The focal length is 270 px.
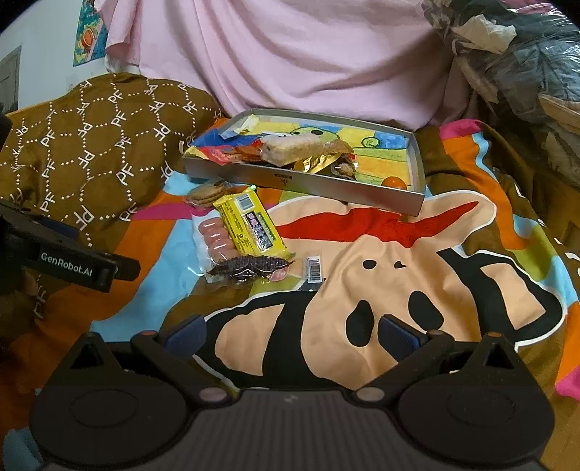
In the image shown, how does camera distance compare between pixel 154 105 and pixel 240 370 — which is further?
pixel 154 105

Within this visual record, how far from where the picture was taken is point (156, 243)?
30.0 centimetres

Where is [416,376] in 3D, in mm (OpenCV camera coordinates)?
(34, 34, 62)

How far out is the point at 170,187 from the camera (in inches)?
15.14

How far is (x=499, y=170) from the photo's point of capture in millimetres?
349

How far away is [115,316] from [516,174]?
1.929 feet

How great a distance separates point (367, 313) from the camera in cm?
23.3

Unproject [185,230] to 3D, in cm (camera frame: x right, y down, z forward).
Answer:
(-13.1, -2.6, 31.0)

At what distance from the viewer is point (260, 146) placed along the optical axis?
39.8 centimetres

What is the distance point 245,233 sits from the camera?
30.2 centimetres

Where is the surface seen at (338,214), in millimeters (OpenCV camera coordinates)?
(57, -46, 326)

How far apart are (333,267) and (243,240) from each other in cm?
10.4

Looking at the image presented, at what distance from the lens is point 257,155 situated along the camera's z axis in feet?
1.232

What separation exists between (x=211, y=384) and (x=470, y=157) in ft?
1.483

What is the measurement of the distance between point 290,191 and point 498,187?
0.996 feet

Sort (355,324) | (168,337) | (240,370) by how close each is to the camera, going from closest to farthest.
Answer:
(168,337) → (240,370) → (355,324)

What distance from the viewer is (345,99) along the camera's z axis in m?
0.499

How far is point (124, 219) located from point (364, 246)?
0.314 meters

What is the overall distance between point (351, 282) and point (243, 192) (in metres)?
0.174

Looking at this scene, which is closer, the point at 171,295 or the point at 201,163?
the point at 171,295

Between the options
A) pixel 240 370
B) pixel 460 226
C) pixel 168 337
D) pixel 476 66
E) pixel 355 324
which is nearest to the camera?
pixel 168 337

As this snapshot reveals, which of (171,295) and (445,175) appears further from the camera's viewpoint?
(445,175)

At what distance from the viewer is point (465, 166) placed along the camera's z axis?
12.75 inches
